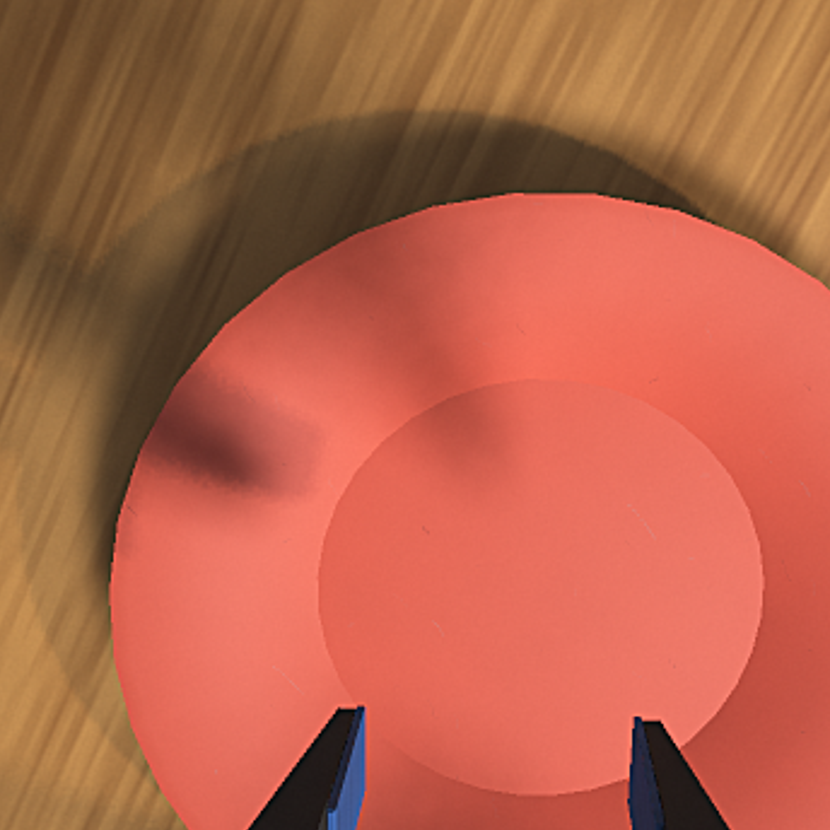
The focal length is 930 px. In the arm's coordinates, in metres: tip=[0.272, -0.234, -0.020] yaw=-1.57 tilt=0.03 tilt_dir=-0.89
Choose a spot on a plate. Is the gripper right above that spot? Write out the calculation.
Plate: pixel (546, 575)
Spot straight below the gripper: (497, 602)
Offset right in the image ≈ 0.009 m
Offset up in the image ≈ 0.005 m
Image right, in the arm's axes = (cos(yaw), sin(yaw)) = (cos(-1.57), sin(-1.57)) = (0.001, -1.000)
Image up, in the arm's axes = (-sin(yaw), cos(yaw)) = (1.000, 0.001)
Move = offset right × image right + offset up × image up = 0.009 × (0.001, -1.000) + 0.005 × (1.000, 0.001) = (0.005, -0.009) m
Goal = tip + move = (0.272, -0.234) + (0.005, -0.009) = (0.277, -0.243) m
Distance to move = √(0.005² + (-0.009)²) = 0.010 m
Lined up (within 0.02 m)? 0.010 < 0.02, so yes
